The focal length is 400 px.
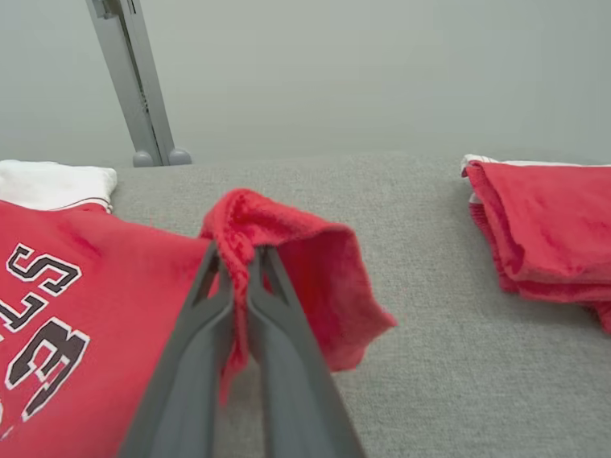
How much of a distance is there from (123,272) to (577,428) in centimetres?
24.6

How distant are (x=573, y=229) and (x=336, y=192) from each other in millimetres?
161

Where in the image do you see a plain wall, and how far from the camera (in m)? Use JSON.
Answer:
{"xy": [435, 24], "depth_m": 0.588}

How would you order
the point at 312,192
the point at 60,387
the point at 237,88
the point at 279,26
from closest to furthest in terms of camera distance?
the point at 60,387 → the point at 312,192 → the point at 279,26 → the point at 237,88

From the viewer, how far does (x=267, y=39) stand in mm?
580

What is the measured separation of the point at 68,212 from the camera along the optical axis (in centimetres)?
28.0

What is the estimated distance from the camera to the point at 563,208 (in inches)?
9.67

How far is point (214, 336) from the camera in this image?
0.075 m

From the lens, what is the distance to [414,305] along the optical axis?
9.77 inches

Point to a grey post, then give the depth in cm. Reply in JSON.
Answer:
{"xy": [123, 48], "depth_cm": 57.0}

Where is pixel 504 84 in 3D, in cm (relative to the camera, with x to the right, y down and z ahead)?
(29.4, -21.9, 65.2)

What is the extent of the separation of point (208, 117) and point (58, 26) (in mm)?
270

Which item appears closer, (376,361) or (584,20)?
(376,361)

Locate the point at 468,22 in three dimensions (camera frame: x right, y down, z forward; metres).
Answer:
(0.224, -0.287, 0.590)

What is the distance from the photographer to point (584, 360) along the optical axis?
0.742 ft

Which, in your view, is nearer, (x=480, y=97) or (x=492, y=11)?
(x=492, y=11)

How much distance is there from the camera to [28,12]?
0.520m

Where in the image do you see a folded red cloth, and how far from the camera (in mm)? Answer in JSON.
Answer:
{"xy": [597, 233], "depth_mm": 225}

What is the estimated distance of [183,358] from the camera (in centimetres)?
6.7

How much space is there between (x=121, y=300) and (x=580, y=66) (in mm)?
713
